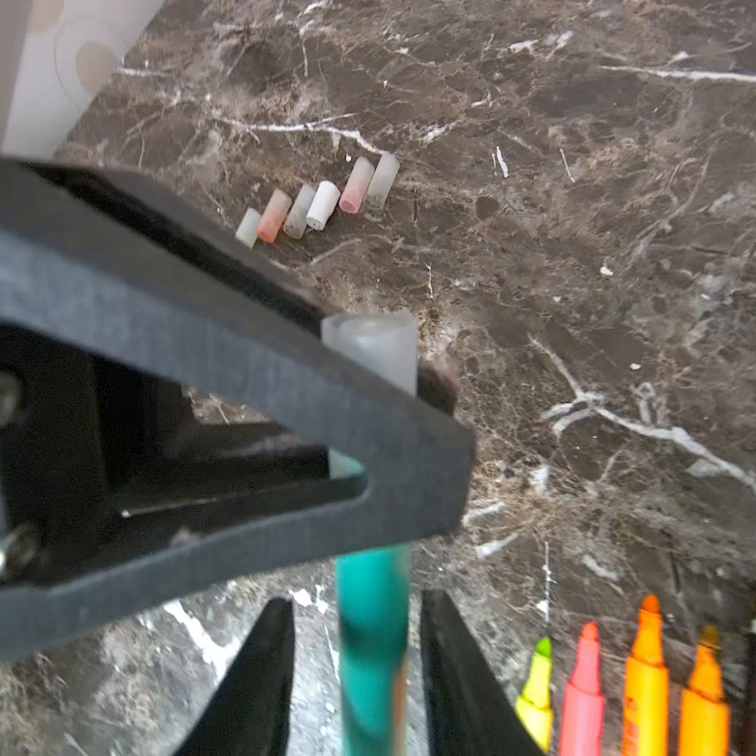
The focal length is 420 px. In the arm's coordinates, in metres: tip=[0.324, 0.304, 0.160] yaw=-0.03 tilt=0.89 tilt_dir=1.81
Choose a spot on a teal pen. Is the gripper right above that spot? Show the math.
Teal pen: at (372, 654)
Spot straight below the gripper: (359, 617)
Error right in the picture ≈ 0.006 m
Error up in the picture ≈ -0.005 m
Picture right, in the arm's axes = (cos(yaw), sin(yaw)) = (cos(-0.03), sin(-0.03)) = (1.000, -0.030)
Picture up, in the arm's axes = (-sin(yaw), cos(yaw)) = (0.030, 1.000)
Move = error right · picture right + error up · picture up = 0.006 · (1.000, -0.030) + (-0.005) · (0.030, 1.000) = (0.006, -0.005) m
Target = tip + move = (0.324, 0.304) + (0.006, -0.005) = (0.330, 0.299) m
Length of the move = √(0.006² + (-0.005)²) = 0.008 m
Lined up (within 0.02 m)? 0.008 < 0.02, so yes
